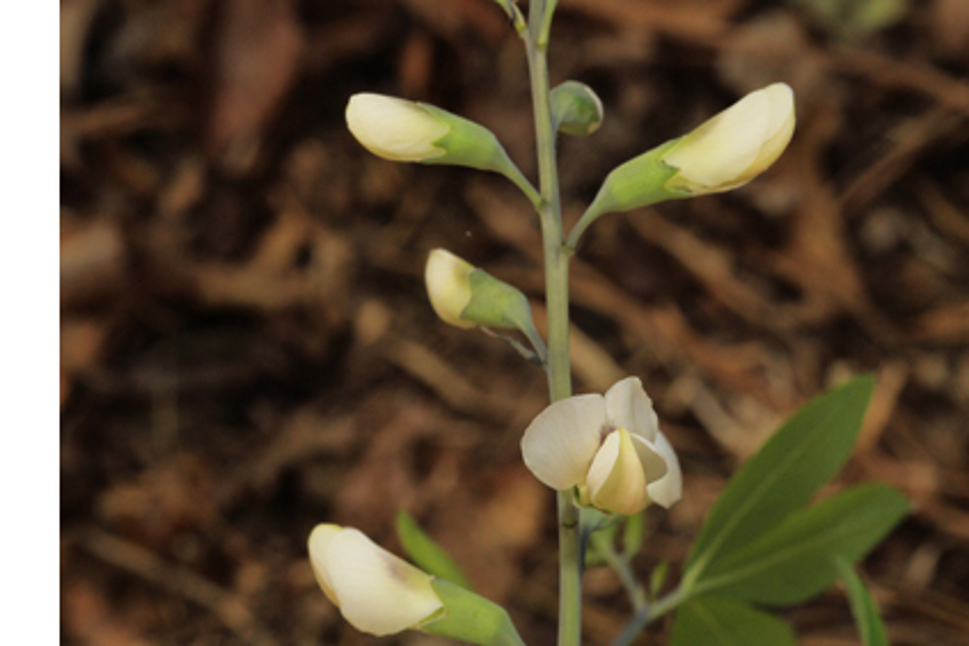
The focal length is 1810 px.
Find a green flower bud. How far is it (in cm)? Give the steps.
Location: (702, 156)
Edge pixels: (571, 234), (793, 111)
Size in pixels = sqrt((793 - 571)**2 + (234 - 111)**2) = 254 px
Physical size ~ 3.0 cm
Distance = focal length * physical size / size in pixels = 1810 * 3.0 / 254 = 21.4 cm
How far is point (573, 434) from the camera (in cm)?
19.5
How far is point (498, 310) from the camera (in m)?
0.22
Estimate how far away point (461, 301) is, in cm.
22.1
